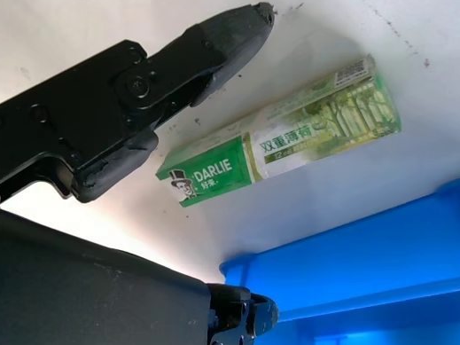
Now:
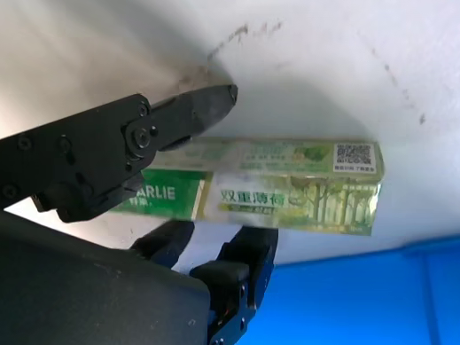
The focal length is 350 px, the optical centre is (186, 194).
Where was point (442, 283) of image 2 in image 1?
out of view
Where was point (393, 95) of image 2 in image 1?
[389, 47]
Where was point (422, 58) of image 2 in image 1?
[405, 13]
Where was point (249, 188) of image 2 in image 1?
[279, 132]
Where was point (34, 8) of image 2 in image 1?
[110, 22]
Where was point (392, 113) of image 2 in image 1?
[391, 63]
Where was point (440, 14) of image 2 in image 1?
out of view
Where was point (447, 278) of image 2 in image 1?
out of view
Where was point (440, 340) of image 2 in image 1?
out of view
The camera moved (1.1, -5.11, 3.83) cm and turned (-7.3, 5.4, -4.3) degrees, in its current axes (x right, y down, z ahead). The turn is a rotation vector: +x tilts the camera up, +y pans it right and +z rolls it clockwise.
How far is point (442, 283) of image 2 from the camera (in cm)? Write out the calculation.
Same point in image 1: out of view, so can't triangulate
Depth by eye ≈ 17.7 cm
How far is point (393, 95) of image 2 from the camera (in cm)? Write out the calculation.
Same point in image 1: (389, 47)
Lens distortion: small
Corrected for the turn = (389, 47) rotated by (7.3, -5.4, 4.3) degrees = (370, 16)
Disparity in y = 16 - 95 = -79 px
Pixels from centre = 16 - 194 = -178 px
Depth = (focal length × move down - pixels from centre × move ahead) / disparity = (350 × (-5.11) - (-178) × 3.83) / (-79) = (-1788.5 - (-681.74)) / (-79) = -1106.76 / (-79) = 14.0 cm
